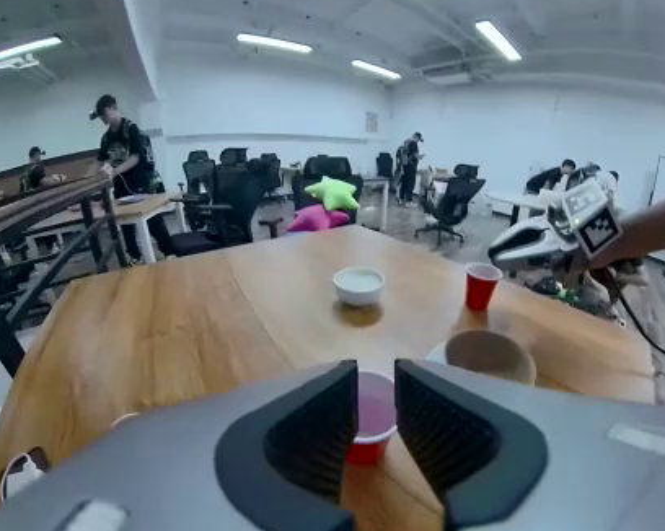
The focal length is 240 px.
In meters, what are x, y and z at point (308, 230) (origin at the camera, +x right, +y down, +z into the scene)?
(-0.148, -0.214, 1.505)

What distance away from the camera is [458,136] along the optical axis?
449.3 cm

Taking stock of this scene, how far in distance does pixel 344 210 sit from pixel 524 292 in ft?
4.258

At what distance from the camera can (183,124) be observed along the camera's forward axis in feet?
13.444

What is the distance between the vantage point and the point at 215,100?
415.7 cm

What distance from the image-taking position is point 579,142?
8.520ft

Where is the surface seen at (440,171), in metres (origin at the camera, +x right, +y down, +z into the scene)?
(2.266, -1.998, 4.606)

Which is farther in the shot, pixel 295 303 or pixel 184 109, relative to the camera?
pixel 184 109

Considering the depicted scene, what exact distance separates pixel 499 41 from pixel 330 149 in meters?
4.399

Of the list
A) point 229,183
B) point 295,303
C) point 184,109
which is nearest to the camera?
point 295,303

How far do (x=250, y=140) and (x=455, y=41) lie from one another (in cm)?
455.4

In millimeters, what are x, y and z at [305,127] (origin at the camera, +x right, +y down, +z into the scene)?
(-712, -3201, 5263)

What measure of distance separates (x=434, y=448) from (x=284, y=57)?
623.7 centimetres

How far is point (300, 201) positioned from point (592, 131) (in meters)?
4.947

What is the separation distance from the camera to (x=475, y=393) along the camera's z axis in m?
0.069

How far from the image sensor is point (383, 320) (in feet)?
1.425

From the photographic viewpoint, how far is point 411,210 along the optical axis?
4613mm

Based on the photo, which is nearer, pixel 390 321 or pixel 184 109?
pixel 390 321

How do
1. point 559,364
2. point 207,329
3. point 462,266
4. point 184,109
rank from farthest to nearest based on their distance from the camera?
point 184,109 > point 462,266 > point 207,329 > point 559,364

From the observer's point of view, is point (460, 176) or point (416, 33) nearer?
point (460, 176)

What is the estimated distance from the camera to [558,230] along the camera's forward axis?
0.264m

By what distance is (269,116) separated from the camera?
4810 mm

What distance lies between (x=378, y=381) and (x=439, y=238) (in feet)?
10.053
